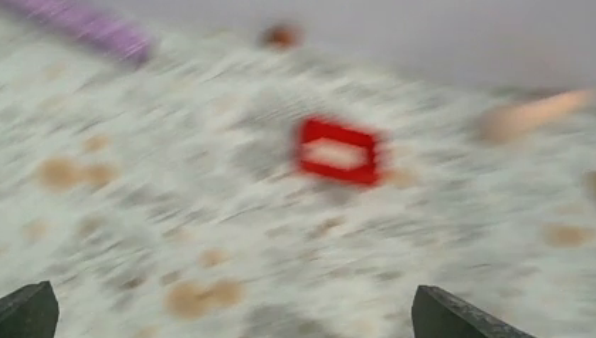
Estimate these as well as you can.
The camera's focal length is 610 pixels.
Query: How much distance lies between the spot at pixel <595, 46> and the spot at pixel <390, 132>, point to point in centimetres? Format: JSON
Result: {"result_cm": 33.8}
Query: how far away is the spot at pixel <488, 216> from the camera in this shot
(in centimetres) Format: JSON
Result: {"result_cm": 77.7}
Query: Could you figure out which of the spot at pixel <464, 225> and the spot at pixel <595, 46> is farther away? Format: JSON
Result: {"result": "spot at pixel <595, 46>"}
